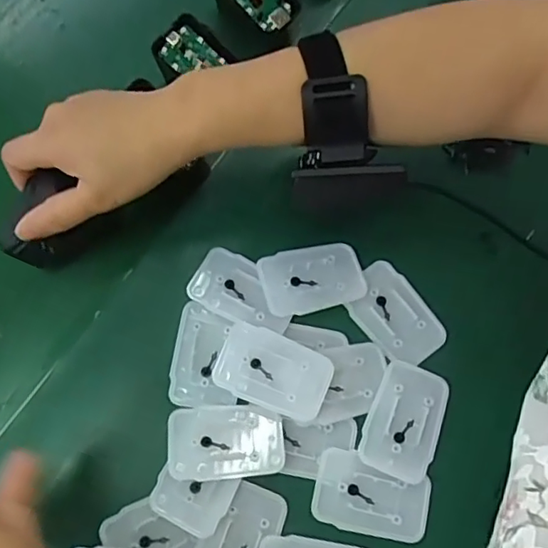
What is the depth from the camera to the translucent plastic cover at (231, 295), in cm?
37.6
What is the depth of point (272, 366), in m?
0.349
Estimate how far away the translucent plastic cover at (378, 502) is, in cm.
34.1
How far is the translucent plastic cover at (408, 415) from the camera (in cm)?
35.3
